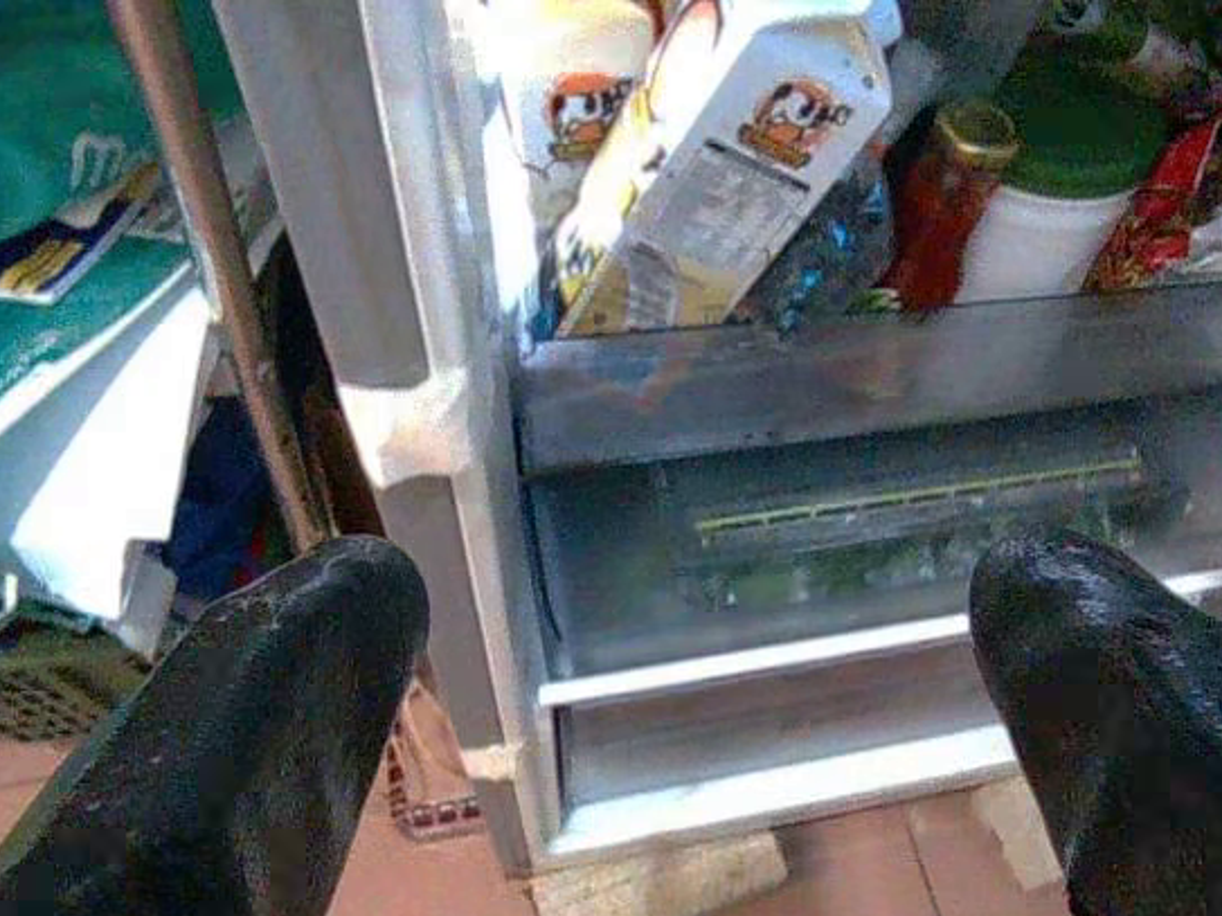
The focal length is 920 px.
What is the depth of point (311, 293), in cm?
20.5
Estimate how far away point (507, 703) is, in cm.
40.7
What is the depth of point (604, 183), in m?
0.390
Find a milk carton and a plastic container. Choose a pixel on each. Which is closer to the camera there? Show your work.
Milk carton: pixel (761, 95), depth: about 33.1 cm
Plastic container: pixel (1092, 136), depth: about 40.5 cm
Compare the depths: 33.1 < 40.5
Answer: milk carton
